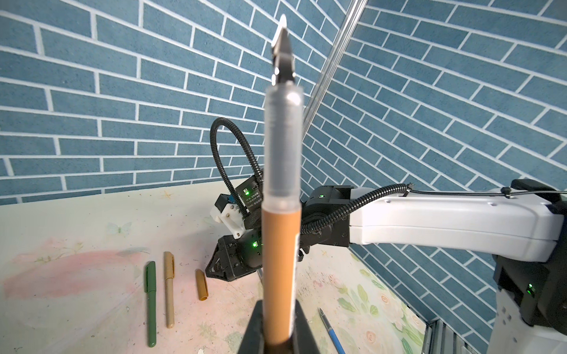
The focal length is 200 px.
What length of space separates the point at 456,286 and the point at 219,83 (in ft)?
2.767

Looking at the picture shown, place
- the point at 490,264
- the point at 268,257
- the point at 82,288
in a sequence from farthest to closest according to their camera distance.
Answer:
the point at 490,264
the point at 82,288
the point at 268,257

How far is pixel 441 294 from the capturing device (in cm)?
60.1

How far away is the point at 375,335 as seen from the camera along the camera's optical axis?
18.83 inches

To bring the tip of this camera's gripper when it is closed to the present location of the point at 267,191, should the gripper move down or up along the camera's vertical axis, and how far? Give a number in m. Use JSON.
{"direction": "up", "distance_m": 0.051}

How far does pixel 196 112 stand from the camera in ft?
1.672

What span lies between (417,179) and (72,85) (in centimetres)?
82.6

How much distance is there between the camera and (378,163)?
2.185ft

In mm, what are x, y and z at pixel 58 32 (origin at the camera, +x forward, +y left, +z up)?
(299, 324, 227)

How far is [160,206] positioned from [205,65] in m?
0.338

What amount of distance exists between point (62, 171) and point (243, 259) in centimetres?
41.3

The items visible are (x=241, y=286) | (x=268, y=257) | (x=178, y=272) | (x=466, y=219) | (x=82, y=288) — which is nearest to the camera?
(x=268, y=257)

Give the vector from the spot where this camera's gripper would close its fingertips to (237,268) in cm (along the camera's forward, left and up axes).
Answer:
(21.4, 5.9, -5.8)

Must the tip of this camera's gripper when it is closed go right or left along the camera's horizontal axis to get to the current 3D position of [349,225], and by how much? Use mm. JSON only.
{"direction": "right", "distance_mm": 86}

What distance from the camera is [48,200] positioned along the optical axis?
411 millimetres

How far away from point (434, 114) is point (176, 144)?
71.0 centimetres

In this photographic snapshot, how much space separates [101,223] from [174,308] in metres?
0.235

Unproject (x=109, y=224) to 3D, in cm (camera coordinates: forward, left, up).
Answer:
(42.0, 35.2, -6.1)

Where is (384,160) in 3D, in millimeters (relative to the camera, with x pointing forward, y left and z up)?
(651, -358, 101)

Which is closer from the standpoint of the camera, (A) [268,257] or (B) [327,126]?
(A) [268,257]

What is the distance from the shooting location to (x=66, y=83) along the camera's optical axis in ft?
1.094

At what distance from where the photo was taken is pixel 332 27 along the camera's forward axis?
0.631 metres

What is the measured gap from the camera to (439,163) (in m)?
0.558

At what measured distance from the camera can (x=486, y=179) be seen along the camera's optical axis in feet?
1.644

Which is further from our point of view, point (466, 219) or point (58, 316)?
point (58, 316)

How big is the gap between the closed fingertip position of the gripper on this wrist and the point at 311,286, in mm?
461

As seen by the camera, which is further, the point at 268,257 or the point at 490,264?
the point at 490,264
